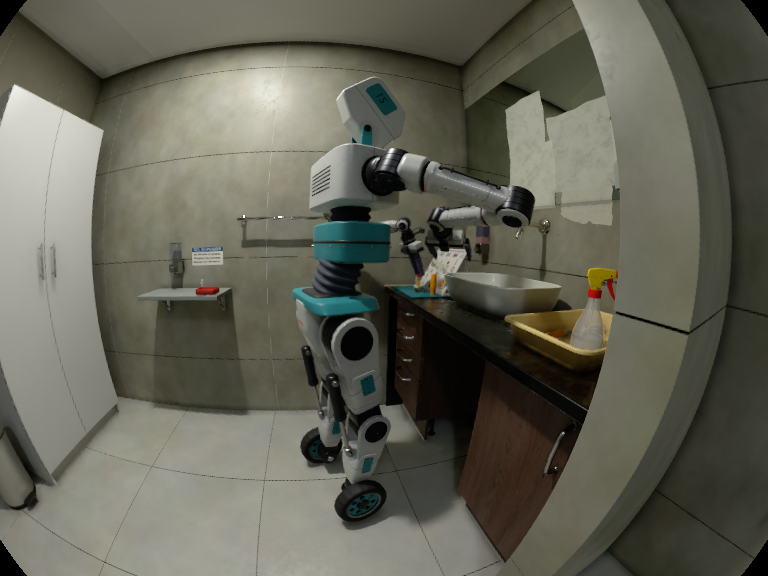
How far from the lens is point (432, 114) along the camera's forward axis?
1.508m

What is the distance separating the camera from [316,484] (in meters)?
1.000

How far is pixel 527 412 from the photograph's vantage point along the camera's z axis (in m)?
0.559

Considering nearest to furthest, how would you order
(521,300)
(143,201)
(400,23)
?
1. (521,300)
2. (400,23)
3. (143,201)

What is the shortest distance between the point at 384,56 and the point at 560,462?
214.3cm

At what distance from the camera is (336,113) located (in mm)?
1376

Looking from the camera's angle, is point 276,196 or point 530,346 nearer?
point 530,346

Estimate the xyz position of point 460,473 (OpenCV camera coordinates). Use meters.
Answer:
(0.366, 0.888, 1.084)

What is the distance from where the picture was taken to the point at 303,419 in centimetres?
150.5

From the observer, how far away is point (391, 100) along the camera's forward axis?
830mm

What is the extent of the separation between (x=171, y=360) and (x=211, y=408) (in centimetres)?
40.7

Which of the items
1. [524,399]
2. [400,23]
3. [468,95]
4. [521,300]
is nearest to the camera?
[524,399]

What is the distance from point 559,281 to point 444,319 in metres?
0.530

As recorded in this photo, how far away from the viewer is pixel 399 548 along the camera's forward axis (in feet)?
2.245

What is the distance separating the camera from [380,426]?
2.725 feet

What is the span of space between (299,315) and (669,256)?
88.5 centimetres

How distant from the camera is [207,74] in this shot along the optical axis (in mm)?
1115

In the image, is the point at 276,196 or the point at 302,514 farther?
the point at 276,196

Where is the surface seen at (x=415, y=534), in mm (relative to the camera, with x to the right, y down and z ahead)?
(119, 933, 749)

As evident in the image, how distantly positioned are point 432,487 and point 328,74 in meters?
2.289

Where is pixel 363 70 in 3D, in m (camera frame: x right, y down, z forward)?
(-0.128, -1.363, 1.357)

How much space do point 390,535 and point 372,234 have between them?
1083 millimetres
